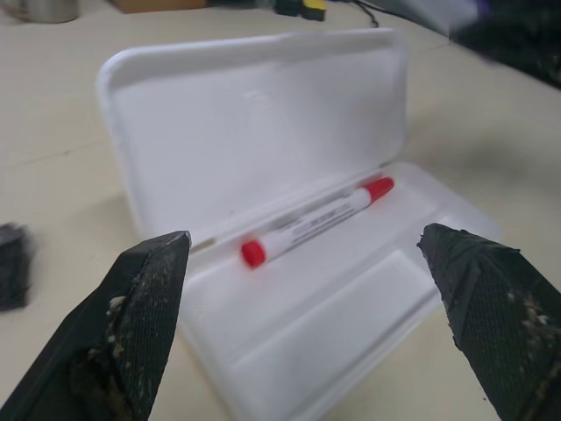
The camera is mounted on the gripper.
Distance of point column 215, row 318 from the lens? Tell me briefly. 16.1 centimeters or so.
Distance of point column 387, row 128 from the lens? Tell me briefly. 24.7 centimeters or so.
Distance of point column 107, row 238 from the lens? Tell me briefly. 18.4 centimeters or so.
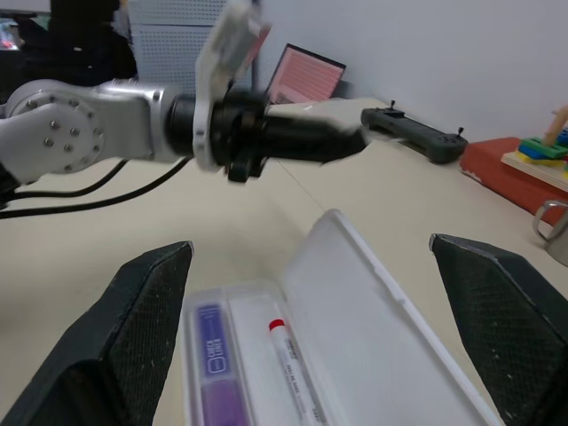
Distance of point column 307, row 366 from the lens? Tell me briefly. 25.7 centimeters or so.
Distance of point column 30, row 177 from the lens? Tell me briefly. 22.9 centimeters or so.
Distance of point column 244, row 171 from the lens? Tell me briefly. 25.2 centimeters or so.
